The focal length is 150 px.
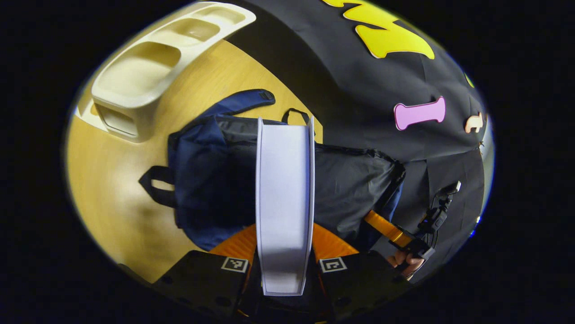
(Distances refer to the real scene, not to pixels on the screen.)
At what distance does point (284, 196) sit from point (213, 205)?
16.8 centimetres

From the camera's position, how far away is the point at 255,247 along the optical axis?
9.0 cm

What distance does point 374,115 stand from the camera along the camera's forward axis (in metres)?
0.429

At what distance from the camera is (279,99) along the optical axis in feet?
1.305

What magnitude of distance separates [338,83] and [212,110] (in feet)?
1.197

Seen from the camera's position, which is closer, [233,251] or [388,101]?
[233,251]

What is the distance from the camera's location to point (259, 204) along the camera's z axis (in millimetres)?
96

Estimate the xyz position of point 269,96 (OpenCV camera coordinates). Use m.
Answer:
(-0.048, -0.218, 0.359)

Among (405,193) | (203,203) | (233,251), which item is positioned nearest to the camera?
(233,251)

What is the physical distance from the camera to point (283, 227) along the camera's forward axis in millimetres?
94

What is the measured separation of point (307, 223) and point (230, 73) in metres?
0.382

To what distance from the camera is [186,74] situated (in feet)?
0.579

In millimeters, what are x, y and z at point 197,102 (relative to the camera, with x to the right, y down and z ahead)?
(-172, -134, 212)

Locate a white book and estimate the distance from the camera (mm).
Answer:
[284,188], 98 mm

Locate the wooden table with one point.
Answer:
(107, 188)

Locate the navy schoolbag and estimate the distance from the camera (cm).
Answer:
[207,180], 20.8 cm

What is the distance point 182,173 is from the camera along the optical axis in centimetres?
18.7

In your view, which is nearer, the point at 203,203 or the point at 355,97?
the point at 203,203

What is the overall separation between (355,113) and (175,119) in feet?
1.793

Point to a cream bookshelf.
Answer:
(148, 67)

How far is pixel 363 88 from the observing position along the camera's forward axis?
1.087ft
